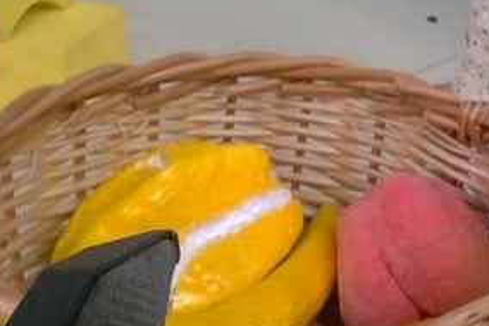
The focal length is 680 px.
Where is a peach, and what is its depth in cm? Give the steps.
Location: (417, 252)
Edges: (338, 269), (484, 224)
Span in pixels = sqrt((484 - 338)^2 + (269 - 224)^2) = 153 px
Physical span ≈ 5.5 cm
Distance = focal length * physical span / span in pixels = 680 * 5.5 / 153 = 24.4 cm
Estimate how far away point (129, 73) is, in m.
0.262
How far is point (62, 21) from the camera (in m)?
0.429
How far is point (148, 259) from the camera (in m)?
0.092
